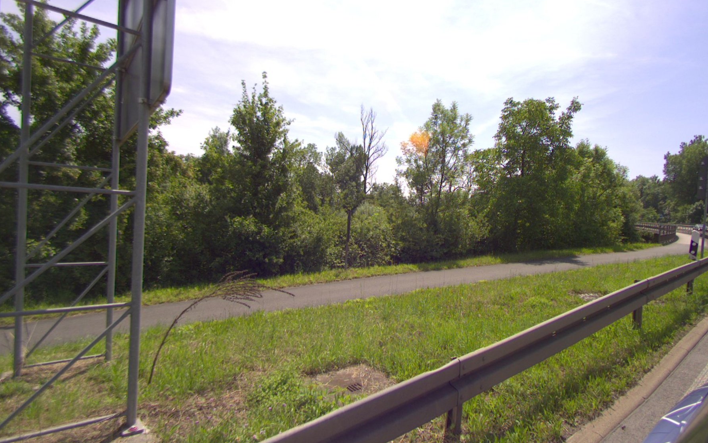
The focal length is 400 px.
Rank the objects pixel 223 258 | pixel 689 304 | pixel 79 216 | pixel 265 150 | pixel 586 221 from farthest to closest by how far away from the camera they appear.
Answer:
pixel 586 221
pixel 265 150
pixel 223 258
pixel 79 216
pixel 689 304

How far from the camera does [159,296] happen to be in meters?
8.77

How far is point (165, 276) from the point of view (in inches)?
406

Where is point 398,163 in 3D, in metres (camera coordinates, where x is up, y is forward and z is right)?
(2.42, 17.22, 1.93)

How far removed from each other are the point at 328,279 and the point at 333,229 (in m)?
3.29

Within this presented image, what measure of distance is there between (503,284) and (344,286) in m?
3.77

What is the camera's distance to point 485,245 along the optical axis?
1676 centimetres

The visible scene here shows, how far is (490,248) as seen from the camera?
56.1ft

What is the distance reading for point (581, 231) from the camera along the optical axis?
19.9 m

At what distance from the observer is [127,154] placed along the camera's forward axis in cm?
1027

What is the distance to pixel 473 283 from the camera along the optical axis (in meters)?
9.06

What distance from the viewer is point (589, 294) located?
26.7 feet

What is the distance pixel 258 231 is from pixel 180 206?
210 centimetres

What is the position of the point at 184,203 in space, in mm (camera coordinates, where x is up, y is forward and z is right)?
(449, 10292, -4392)

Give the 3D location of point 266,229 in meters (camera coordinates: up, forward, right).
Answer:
(-0.22, 10.96, -2.41)

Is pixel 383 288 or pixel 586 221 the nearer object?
pixel 383 288

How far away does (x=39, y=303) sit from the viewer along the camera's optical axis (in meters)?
8.04

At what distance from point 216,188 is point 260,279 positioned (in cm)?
424

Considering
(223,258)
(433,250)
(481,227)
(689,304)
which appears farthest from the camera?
(481,227)

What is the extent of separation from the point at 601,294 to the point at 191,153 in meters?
12.1

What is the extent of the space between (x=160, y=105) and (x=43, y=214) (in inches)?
324

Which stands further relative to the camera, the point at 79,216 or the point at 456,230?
the point at 456,230
